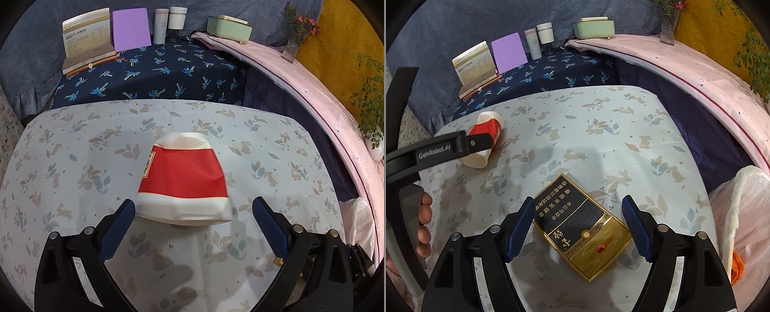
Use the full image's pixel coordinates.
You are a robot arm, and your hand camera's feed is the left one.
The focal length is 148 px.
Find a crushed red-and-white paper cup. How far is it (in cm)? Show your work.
Pixel: (183, 185)
Edges: (141, 179), (225, 179)
Size in the image = 225 − 141 = 84 px
True size ≈ 7.3 cm
Distance from the camera = focal length × true size / size in the image = 148 × 7.3 / 84 = 12.9 cm
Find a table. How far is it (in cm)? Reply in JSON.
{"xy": [72, 149], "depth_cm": 15.8}
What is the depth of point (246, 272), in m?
0.11
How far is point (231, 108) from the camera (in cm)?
24.5
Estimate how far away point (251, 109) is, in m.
0.26
